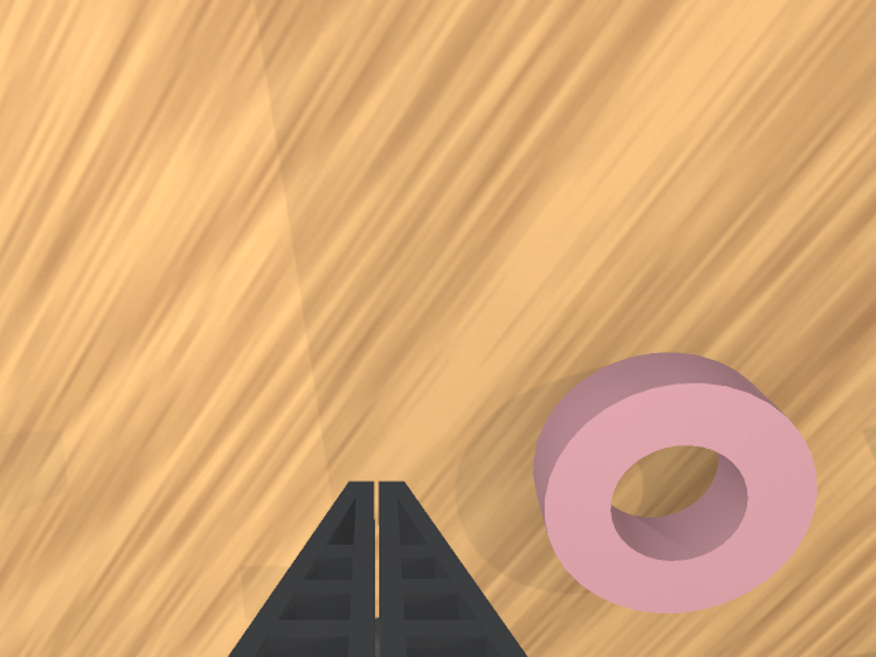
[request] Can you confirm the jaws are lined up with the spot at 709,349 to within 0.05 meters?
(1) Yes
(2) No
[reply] (2)
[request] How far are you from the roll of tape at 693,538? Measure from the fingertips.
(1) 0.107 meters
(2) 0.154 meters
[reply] (1)
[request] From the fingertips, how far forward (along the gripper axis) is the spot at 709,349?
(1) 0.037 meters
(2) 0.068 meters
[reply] (2)
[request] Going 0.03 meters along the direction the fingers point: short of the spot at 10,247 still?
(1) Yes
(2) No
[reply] (1)
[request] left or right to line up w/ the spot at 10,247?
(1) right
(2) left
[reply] (2)
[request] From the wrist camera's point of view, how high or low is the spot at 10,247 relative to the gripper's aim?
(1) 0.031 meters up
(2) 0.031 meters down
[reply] (1)
